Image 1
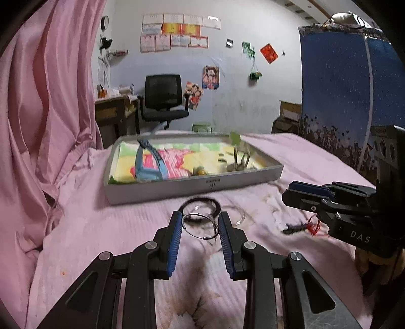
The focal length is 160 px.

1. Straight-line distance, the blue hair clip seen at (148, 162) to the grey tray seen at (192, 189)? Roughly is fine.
15cm
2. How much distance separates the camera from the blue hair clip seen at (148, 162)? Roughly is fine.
33cm
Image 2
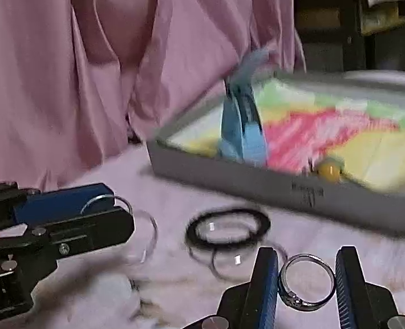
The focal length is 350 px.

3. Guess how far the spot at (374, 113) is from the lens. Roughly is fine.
38cm
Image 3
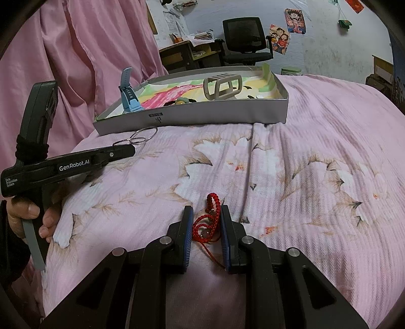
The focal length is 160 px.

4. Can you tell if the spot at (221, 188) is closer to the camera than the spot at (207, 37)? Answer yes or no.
yes
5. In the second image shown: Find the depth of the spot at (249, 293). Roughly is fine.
9cm
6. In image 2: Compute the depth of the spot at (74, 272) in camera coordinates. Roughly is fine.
20cm
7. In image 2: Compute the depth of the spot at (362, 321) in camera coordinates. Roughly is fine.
7cm
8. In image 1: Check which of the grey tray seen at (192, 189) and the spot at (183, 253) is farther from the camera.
the grey tray seen at (192, 189)
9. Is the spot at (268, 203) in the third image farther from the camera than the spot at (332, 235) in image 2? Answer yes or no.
no
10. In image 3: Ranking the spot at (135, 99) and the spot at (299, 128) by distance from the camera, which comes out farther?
the spot at (135, 99)
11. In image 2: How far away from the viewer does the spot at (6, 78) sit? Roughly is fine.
50cm
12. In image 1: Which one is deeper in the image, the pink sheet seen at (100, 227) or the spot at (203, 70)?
the spot at (203, 70)
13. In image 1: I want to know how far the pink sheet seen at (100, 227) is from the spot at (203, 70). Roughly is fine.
230cm
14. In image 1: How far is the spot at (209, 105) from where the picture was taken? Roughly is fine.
212cm
